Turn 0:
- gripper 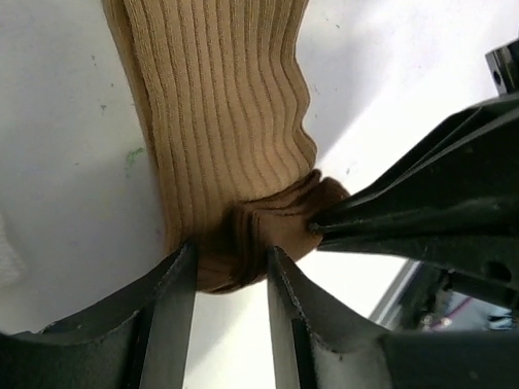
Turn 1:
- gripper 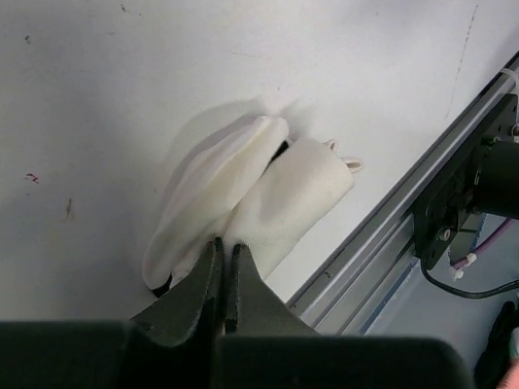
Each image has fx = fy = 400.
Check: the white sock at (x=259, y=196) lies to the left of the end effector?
nope
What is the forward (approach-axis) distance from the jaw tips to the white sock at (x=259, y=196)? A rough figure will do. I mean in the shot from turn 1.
about 17 millimetres
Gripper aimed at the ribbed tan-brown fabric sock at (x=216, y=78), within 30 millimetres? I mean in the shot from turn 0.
nope
